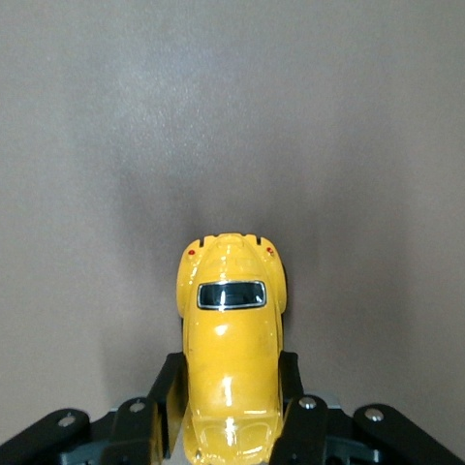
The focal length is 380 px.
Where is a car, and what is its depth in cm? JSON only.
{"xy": [232, 286], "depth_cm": 14.6}
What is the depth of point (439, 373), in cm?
19.3
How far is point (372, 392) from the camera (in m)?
0.192
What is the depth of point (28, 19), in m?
0.161
